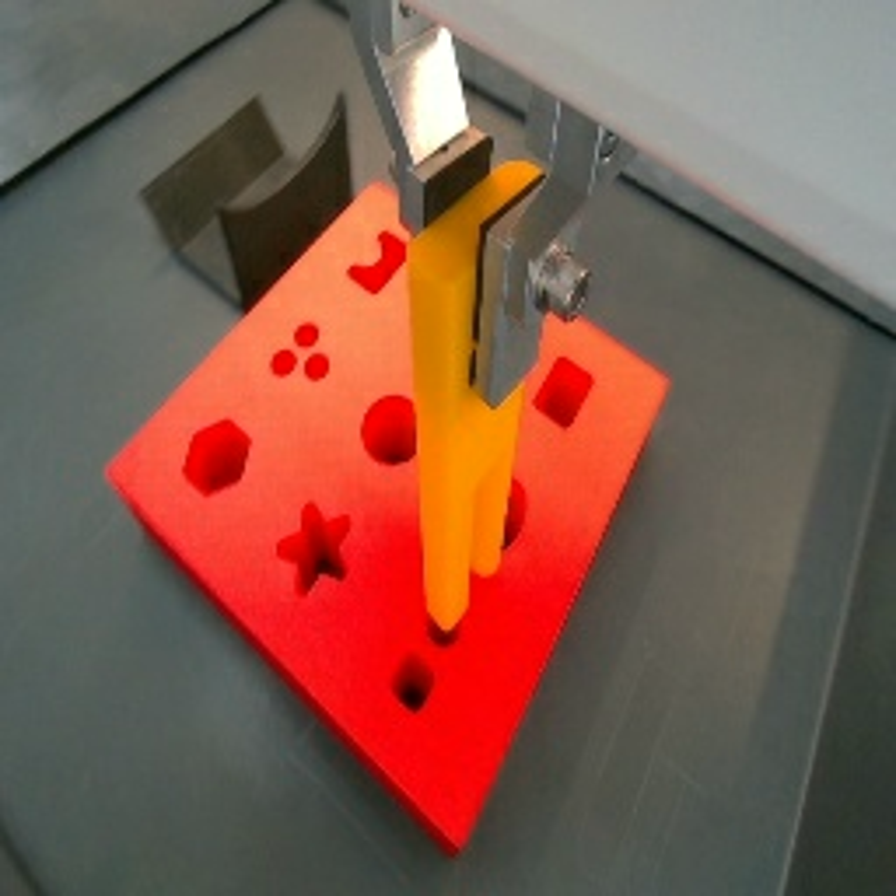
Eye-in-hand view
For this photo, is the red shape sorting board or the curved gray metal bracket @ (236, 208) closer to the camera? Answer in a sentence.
Weighing the red shape sorting board against the curved gray metal bracket @ (236, 208) for camera distance, the nearer is the red shape sorting board.
